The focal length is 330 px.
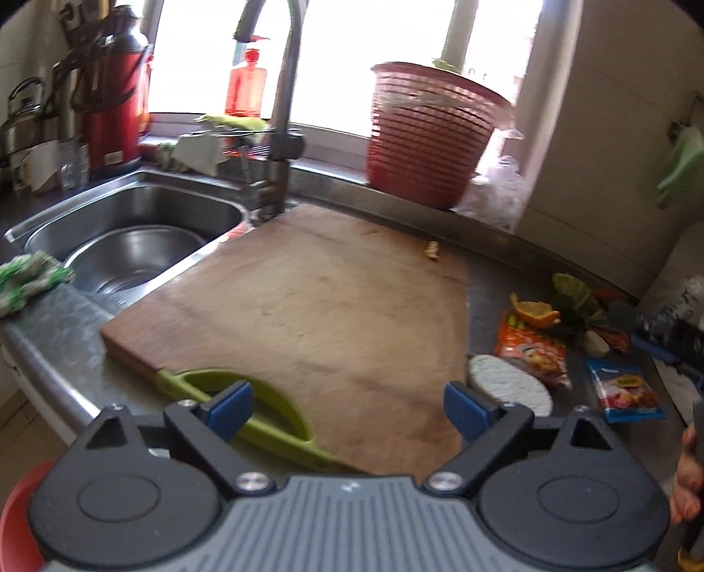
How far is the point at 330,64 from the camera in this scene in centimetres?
57.3

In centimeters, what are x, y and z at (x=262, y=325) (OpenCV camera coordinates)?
(-6.8, 1.4, 24.5)

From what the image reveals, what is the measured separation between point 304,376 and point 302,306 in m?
0.080

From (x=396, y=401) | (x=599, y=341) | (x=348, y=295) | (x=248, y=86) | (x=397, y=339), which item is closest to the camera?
(x=396, y=401)

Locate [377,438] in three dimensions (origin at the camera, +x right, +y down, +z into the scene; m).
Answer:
(0.016, 0.078, 0.183)

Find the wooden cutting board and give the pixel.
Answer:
[308, 303]

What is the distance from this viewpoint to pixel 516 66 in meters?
0.468

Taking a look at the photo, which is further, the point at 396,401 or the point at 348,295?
the point at 348,295

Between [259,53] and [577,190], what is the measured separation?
2.134 ft

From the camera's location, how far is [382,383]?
222 millimetres

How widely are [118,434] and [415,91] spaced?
482mm

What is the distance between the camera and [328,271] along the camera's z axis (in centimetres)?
33.6

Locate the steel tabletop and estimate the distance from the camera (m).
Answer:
[493,290], 0.420 m

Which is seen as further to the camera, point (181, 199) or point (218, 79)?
point (218, 79)

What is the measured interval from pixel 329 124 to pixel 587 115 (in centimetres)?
52.8

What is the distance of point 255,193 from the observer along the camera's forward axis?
42.5 centimetres

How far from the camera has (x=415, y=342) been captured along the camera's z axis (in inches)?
10.50

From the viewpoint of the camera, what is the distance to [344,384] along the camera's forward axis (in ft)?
0.702

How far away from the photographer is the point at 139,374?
7.65 inches
